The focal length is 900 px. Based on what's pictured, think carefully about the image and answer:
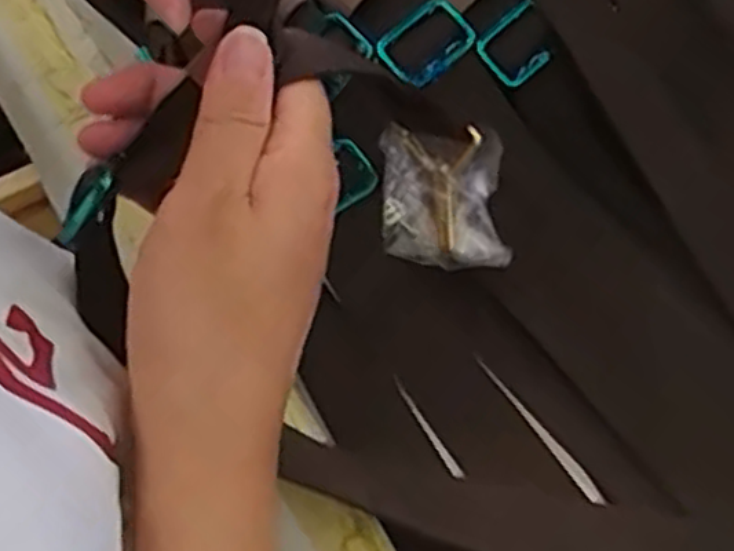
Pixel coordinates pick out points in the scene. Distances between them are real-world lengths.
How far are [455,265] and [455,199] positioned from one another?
0.104 feet

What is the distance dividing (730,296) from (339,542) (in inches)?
8.10

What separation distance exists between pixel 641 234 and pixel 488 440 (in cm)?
12.5

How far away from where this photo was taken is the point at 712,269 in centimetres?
41.3

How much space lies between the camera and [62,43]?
1.611 feet

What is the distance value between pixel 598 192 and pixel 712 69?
10.8 centimetres

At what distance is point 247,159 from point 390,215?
0.125 metres

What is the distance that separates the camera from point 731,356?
1.293 feet

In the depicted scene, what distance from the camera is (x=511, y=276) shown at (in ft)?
1.326

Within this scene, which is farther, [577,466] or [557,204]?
[557,204]

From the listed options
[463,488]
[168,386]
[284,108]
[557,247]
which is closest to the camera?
[168,386]

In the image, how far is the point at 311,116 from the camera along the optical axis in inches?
12.41

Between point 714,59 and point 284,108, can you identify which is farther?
point 714,59

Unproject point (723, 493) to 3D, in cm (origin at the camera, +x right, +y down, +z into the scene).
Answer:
(14.0, 8.5, 35.4)

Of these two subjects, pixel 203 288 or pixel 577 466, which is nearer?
pixel 203 288

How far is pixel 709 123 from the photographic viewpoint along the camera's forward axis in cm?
44.3

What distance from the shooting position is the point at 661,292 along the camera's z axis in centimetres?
40.8

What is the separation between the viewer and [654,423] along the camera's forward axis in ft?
1.223

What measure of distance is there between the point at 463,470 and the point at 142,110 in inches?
7.44

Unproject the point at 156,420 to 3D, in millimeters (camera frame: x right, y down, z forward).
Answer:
(-59, 41, 262)

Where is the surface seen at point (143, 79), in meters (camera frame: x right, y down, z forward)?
(-0.082, -0.072, 0.330)

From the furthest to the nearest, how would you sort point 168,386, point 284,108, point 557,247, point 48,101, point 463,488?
point 48,101, point 557,247, point 463,488, point 284,108, point 168,386

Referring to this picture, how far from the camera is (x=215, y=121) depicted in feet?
0.976
